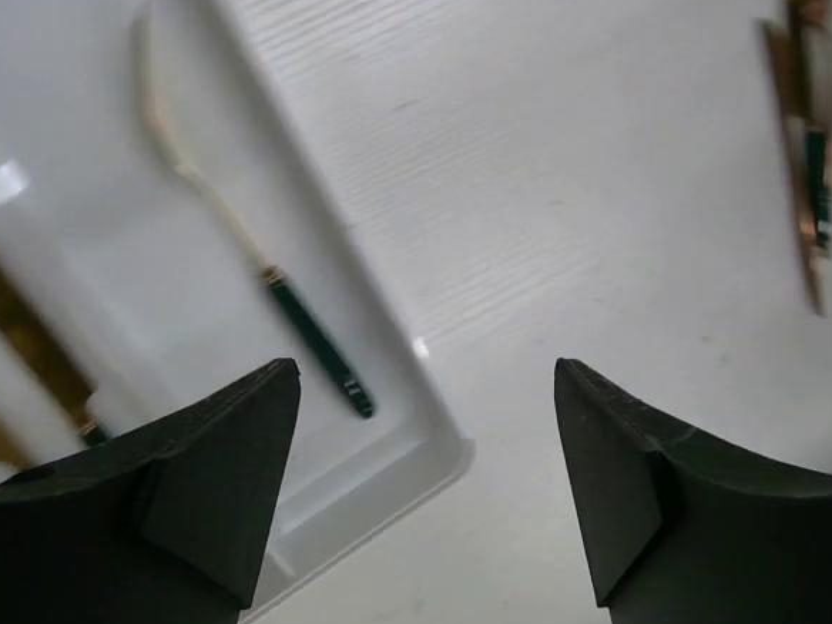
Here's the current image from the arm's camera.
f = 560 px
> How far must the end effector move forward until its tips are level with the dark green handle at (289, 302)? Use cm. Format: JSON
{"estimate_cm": 7.5}
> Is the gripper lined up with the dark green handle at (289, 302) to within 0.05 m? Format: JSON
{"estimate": false}
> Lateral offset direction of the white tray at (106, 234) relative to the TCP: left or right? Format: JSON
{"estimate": "left"}
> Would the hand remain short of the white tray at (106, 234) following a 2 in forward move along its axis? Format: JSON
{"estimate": true}
